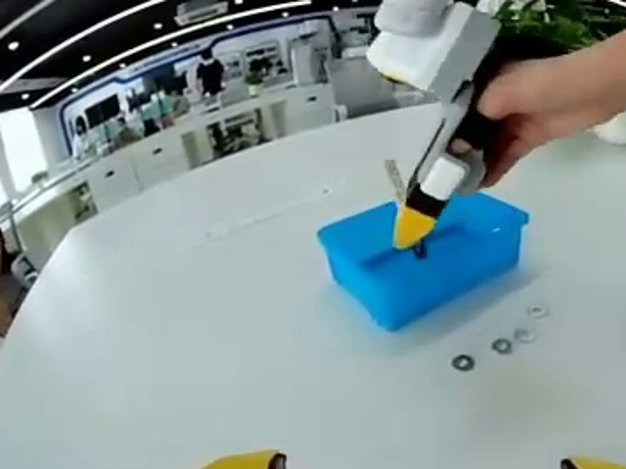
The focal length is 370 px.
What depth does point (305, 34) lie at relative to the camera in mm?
4955

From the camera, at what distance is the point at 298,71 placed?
10.306ft

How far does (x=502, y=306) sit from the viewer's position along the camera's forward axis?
277 millimetres

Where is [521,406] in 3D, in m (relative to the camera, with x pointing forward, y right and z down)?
(0.190, 0.128, 0.111)

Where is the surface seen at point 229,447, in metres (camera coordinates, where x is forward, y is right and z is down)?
(0.231, -0.069, 0.145)

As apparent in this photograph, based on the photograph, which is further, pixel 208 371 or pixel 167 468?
pixel 208 371

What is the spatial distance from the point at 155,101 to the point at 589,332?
216.41 inches

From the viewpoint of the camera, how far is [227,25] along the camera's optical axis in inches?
184.98

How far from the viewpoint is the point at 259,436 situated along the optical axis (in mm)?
233

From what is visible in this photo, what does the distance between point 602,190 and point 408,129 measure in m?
0.540

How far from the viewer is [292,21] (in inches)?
191.31

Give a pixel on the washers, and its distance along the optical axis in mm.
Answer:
[500, 345], 242 mm

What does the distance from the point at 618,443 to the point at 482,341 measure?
130mm

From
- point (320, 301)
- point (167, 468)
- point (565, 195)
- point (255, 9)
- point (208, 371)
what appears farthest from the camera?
point (255, 9)

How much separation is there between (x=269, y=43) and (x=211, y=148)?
1.841m

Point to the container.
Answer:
[424, 264]

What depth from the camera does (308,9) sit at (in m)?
4.801

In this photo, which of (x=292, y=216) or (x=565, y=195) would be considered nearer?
(x=565, y=195)

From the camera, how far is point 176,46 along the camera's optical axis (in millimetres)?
4645
